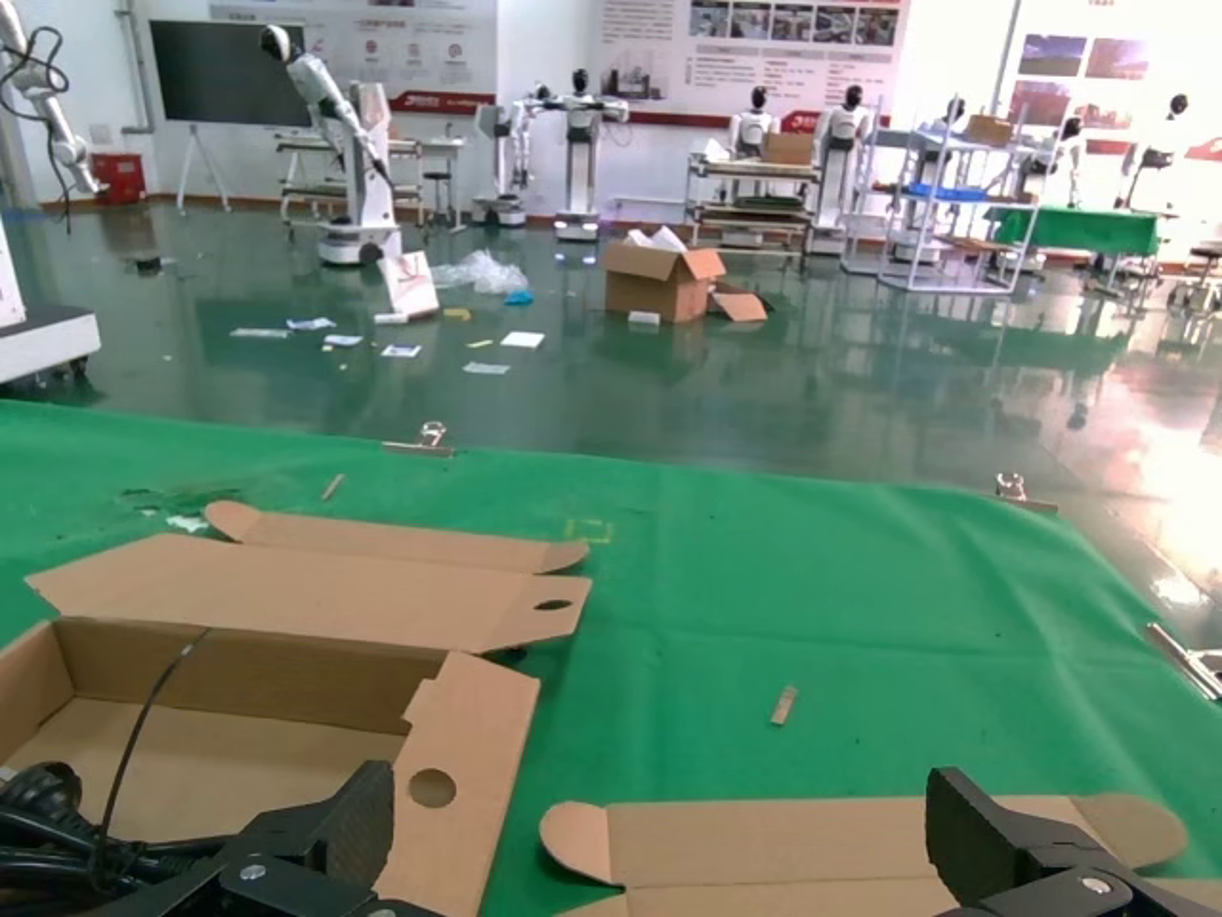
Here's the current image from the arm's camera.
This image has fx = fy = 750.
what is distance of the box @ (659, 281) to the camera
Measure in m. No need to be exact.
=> Around 4.0 m
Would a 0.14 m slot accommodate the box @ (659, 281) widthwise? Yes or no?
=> No
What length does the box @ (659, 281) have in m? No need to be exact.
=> Around 0.6 m
